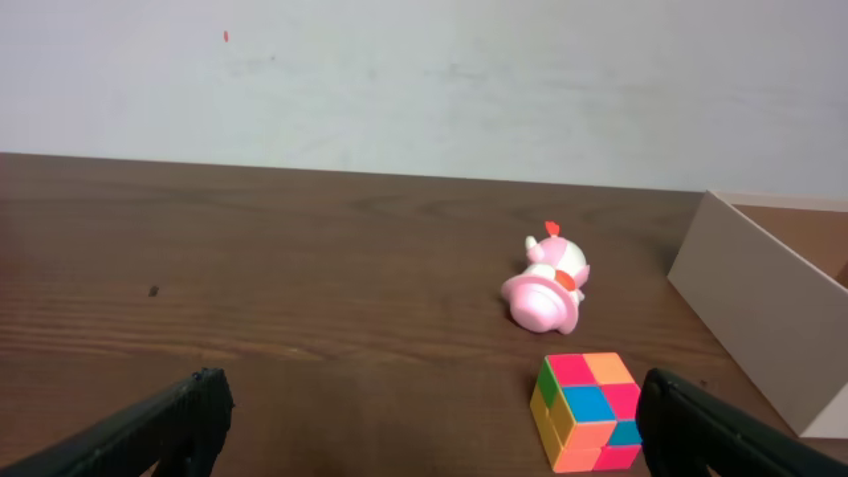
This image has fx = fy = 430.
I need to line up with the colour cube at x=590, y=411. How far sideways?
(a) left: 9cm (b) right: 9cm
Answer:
(b) right: 9cm
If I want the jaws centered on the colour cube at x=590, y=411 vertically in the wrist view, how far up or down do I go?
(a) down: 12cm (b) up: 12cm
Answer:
(a) down: 12cm
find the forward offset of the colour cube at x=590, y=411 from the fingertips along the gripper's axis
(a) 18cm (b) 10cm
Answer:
(b) 10cm
